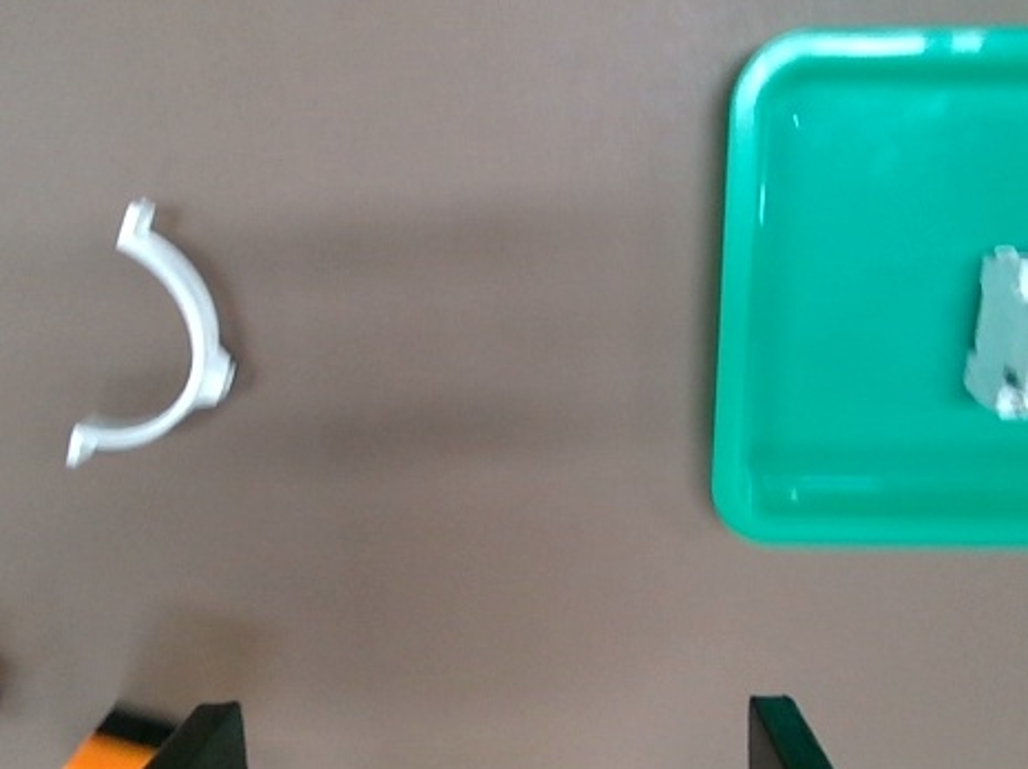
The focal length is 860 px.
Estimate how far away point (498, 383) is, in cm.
47.8
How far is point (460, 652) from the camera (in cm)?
53.3
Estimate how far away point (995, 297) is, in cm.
43.1
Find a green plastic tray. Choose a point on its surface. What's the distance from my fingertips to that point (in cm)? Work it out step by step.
Where the fingertips would meet: at (497, 714), depth ≈ 16.4 cm
Green plastic tray: at (894, 155), depth ≈ 43.2 cm
Forward = object depth − fingertip depth = 43.2 − 16.4 = 26.8 cm
Right of the fingertips ≈ 18.4 cm
Down from the fingertips ≈ -18.6 cm
Straight-line distance = √(forward² + right² + down²) = √(26.8² + 18.4² + (-18.6)²) = 37.5 cm
